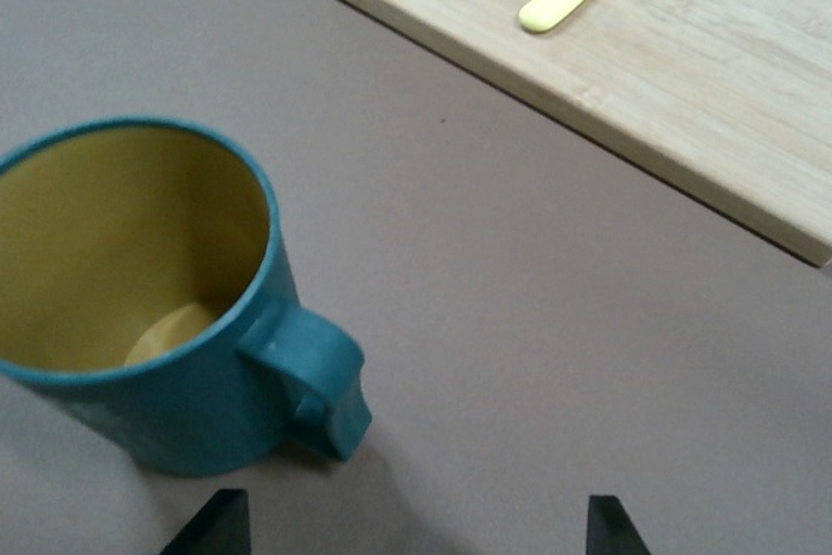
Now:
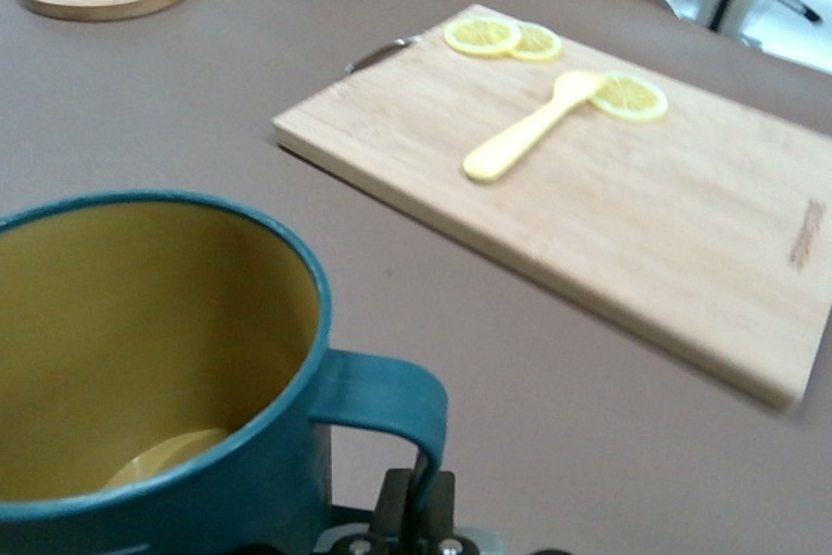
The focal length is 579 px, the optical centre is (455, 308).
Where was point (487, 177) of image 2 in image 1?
[542, 29]
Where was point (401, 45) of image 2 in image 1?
out of view
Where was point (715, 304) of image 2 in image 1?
[766, 160]
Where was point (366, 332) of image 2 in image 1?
[422, 175]
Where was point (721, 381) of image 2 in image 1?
[764, 235]
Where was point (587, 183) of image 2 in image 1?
[644, 38]
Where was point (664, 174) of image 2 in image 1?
[724, 32]
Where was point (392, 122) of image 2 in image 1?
out of view
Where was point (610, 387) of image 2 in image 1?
[656, 235]
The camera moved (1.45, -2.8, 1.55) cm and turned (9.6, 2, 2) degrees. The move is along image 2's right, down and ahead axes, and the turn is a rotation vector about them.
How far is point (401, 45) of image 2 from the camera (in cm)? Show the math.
In image 1: out of view, so can't triangulate
Estimated depth ≈ 46.5 cm
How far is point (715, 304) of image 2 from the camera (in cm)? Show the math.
In image 1: (766, 160)
Lens distortion: small
With the camera's turn undone = (766, 160) rotated by (-9.6, -2, -2) degrees = (728, 252)
Shift in y = 252 − 304 = -52 px
Pixels from centre = 252 − 308 = -56 px
Depth = (focal length × move down − pixels from centre × move ahead) / shift = (579 × (-2.8) − (-56) × 1.55) / (-52) = (-1621.2 − (-86.8)) / (-52) = -1534.4 / (-52) = 29.5 cm
